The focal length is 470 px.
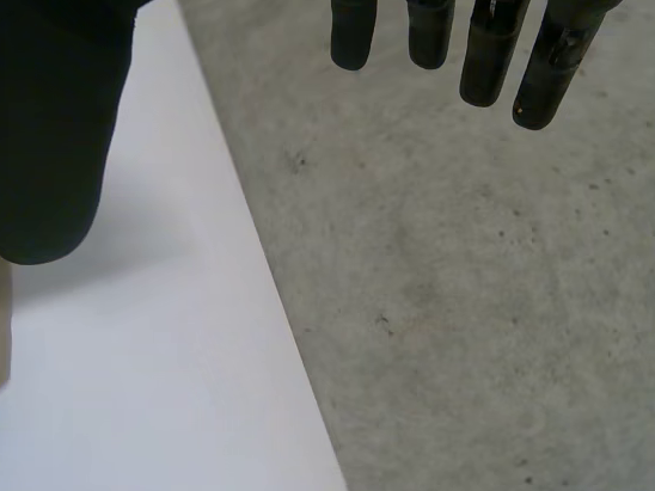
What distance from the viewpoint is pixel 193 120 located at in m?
0.474

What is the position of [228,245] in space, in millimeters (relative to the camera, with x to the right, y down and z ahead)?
(-100, 0, 480)

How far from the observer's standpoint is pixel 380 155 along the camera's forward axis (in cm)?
52.2

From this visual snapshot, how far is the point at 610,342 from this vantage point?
1.675ft

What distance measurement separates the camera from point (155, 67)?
42.2cm

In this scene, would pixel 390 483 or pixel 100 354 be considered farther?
pixel 390 483

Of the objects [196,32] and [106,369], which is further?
[196,32]

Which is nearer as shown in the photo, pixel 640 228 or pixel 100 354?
pixel 100 354

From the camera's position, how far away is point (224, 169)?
517 mm

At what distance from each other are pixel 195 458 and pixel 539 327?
0.378 m

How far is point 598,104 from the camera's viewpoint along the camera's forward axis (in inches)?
18.97

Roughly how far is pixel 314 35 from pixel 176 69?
157mm

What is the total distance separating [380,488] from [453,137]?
42.0cm

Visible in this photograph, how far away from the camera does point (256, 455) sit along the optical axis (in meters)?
0.431

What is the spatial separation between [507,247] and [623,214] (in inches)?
4.92

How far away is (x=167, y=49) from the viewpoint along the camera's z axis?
18.15 inches

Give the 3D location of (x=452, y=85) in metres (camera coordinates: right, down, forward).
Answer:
(0.135, -0.173, 0.501)

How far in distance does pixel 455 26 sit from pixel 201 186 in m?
0.316

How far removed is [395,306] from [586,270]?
21.1 cm

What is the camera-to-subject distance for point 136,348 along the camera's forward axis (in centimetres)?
33.5

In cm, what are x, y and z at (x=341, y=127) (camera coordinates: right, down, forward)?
(1.6, -13.3, 52.4)
